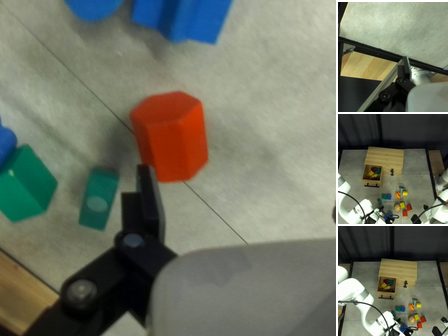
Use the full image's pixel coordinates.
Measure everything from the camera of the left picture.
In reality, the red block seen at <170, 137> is 40 millimetres wide.
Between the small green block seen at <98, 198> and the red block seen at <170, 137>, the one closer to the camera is the red block.
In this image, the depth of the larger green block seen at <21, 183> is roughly 224 millimetres.
